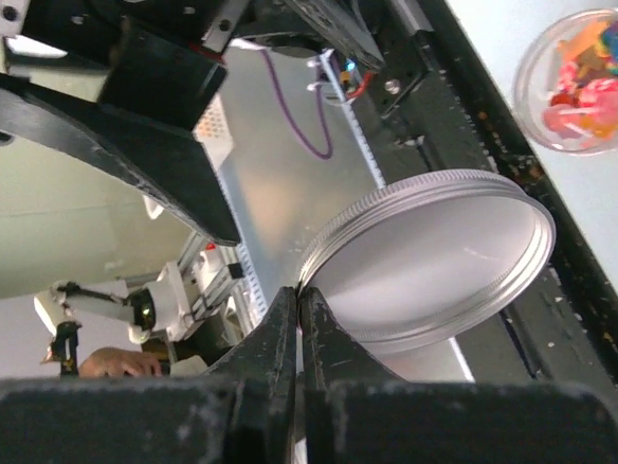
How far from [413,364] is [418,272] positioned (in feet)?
1.18

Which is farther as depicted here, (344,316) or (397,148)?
(397,148)

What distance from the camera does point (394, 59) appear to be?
454 millimetres

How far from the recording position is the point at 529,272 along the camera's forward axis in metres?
0.16

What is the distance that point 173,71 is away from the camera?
20.7cm

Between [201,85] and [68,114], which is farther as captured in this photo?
[201,85]

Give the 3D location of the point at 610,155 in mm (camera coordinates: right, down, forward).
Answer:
(207, -53, 314)

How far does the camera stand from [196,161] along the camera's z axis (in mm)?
215

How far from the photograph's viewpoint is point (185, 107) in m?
0.22

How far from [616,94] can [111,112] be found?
287 mm

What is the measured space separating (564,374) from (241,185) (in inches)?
21.84

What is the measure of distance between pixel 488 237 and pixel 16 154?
1.56 metres

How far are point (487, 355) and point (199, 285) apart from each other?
2.288 ft

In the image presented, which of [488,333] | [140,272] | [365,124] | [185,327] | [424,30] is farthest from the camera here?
[140,272]

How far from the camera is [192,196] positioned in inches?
7.61

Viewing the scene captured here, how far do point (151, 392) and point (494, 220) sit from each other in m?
0.13

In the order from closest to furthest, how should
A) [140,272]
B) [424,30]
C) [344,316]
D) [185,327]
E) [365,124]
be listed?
1. [344,316]
2. [424,30]
3. [365,124]
4. [185,327]
5. [140,272]

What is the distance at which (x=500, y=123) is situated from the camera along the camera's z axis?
1.277 feet

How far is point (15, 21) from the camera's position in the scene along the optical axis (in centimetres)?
17.5

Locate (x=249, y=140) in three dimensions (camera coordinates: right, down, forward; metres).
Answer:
(-0.096, -0.147, 0.733)

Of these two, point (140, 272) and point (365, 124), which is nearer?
point (365, 124)

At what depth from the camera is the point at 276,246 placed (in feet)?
2.30

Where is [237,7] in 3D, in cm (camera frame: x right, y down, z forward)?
(-3.2, -10.1, 20.6)
